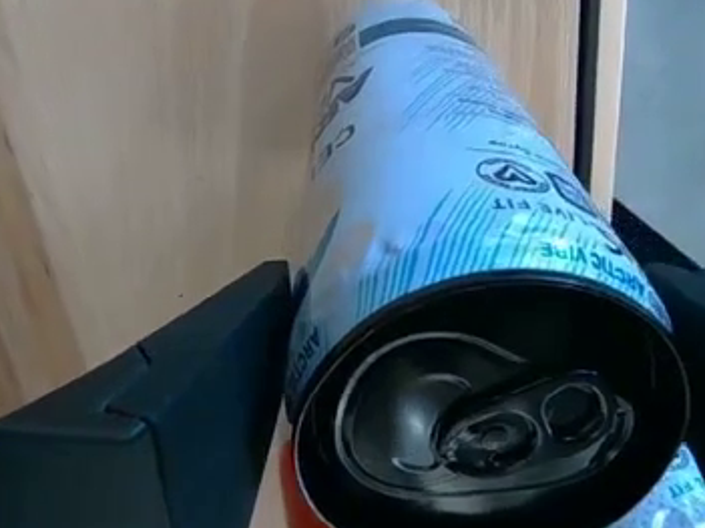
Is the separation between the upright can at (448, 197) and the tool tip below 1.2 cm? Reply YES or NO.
NO.
